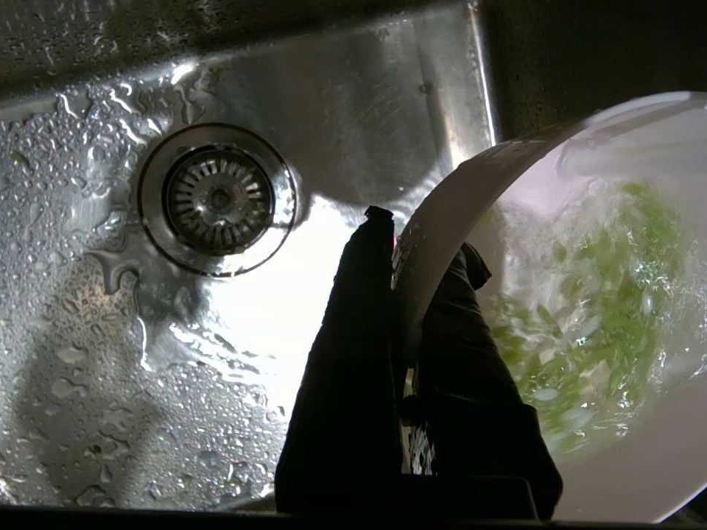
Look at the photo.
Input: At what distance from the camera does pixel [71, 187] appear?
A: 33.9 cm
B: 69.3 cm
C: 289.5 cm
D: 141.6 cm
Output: A: 33.9 cm
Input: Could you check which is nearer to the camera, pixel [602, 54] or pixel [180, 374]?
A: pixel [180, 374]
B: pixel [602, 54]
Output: B: pixel [602, 54]
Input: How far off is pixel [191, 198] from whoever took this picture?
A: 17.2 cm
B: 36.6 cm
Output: B: 36.6 cm
